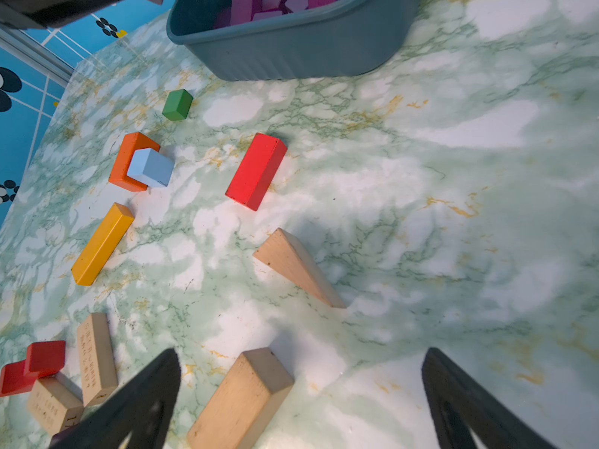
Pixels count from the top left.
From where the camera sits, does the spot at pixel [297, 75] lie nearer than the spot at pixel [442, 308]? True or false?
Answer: false
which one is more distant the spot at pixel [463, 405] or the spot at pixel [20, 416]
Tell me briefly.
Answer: The spot at pixel [20, 416] sits farther back.
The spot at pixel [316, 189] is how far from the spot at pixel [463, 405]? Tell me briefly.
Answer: About 14.9cm.
